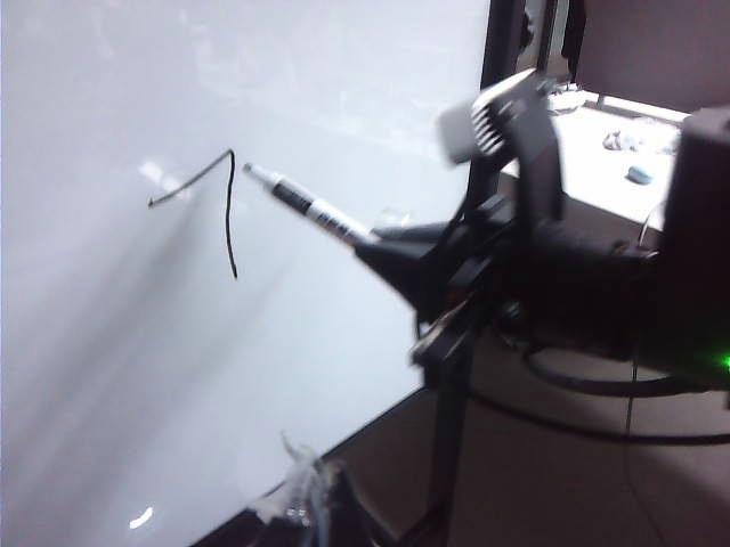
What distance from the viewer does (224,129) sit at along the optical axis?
1.171 feet

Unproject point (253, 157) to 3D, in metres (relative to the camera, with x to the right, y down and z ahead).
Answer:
(-0.089, -0.086, 0.382)

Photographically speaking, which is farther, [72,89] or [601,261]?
[72,89]

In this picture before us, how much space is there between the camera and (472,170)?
1.876 ft

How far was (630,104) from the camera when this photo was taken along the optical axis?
5.184 feet

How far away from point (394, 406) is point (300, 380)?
184 millimetres

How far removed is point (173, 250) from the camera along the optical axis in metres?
0.37

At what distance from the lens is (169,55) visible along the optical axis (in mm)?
314

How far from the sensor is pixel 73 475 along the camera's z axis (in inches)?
15.14

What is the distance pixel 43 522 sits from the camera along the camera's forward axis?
0.38m

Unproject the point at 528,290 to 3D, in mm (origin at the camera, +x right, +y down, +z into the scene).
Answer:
(71, 7, 239)

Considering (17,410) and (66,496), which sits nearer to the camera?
(17,410)

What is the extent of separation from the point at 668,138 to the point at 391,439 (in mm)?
1084

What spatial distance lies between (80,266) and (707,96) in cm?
158.2

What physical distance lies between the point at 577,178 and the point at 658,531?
0.86 meters

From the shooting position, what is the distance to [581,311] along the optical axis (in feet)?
0.76

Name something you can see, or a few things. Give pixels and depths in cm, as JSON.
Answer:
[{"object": "pen", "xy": [309, 207], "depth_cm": 32.0}]

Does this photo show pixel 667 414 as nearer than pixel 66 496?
No
